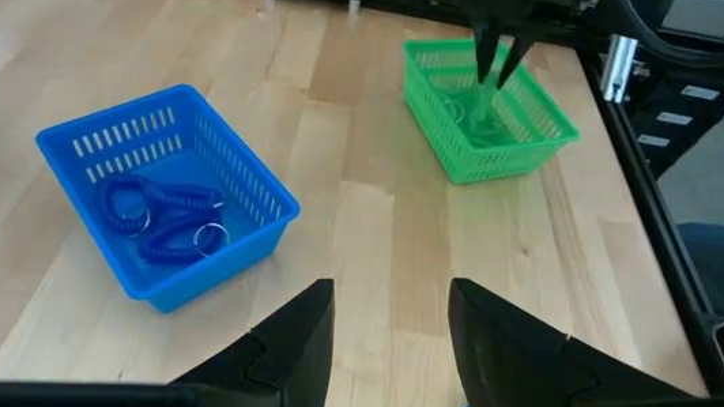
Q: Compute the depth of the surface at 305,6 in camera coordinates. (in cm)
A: 58.8 centimeters
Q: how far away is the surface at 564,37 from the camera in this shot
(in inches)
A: 24.7 inches
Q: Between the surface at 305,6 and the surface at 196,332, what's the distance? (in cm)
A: 46.0 centimeters
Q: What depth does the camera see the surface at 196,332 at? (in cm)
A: 28.8 centimeters
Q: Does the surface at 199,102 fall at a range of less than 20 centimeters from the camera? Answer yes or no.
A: No
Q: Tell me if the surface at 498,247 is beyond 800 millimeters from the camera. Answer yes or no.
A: No
